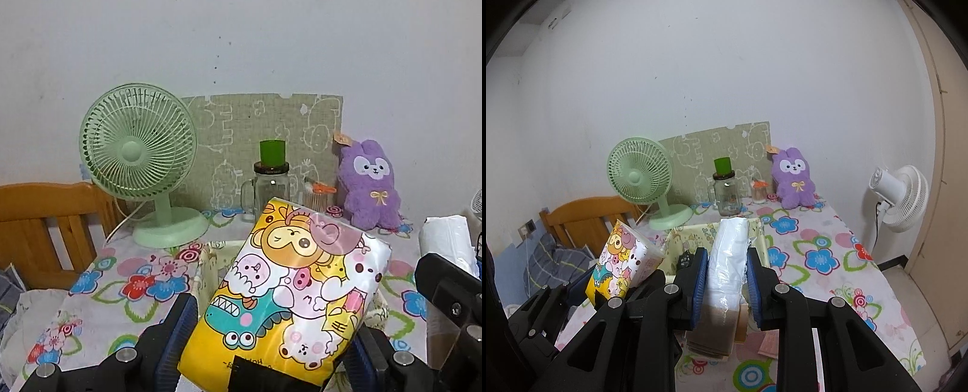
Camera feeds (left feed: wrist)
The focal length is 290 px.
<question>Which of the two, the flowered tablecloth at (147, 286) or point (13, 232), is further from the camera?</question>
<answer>point (13, 232)</answer>
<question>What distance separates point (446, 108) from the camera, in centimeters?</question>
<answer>~62.9 cm</answer>
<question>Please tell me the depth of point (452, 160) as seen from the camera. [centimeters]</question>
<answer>~67.9 cm</answer>
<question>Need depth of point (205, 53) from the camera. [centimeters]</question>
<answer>~61.1 cm</answer>
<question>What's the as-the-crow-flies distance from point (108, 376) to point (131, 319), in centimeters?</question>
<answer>~35.9 cm</answer>
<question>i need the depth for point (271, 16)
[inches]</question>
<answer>~22.7 in</answer>
